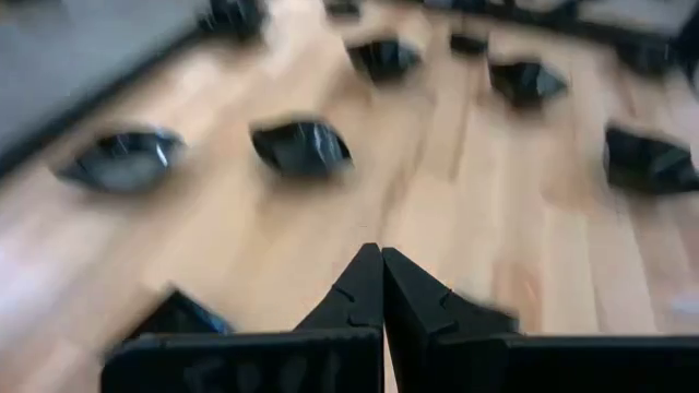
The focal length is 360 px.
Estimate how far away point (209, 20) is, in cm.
50.8
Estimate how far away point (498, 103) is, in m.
0.404
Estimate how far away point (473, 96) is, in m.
0.412
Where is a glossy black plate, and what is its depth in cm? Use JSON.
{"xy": [127, 162], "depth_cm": 33.5}
